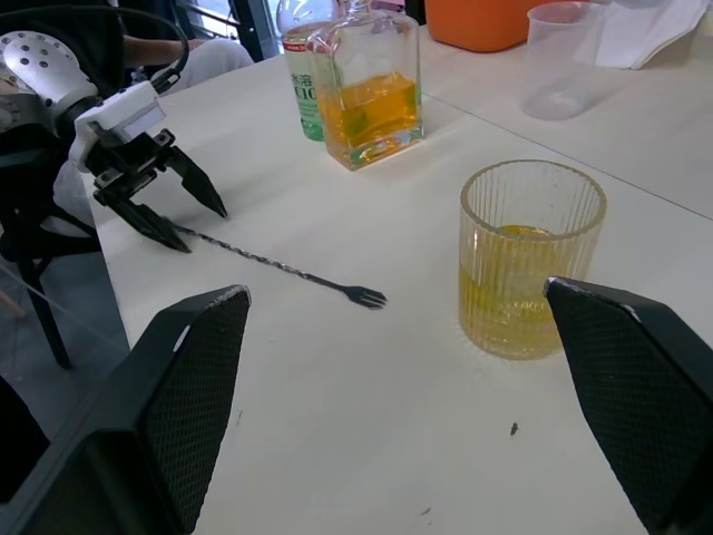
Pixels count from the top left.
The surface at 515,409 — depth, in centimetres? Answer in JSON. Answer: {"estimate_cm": 23.4}
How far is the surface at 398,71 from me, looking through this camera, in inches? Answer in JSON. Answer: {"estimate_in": 15.7}
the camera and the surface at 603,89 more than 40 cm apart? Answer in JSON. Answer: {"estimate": true}
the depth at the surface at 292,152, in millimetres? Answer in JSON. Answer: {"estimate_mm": 476}
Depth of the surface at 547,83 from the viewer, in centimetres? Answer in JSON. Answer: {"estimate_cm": 44.4}
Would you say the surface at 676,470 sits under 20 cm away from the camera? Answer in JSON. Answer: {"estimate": true}
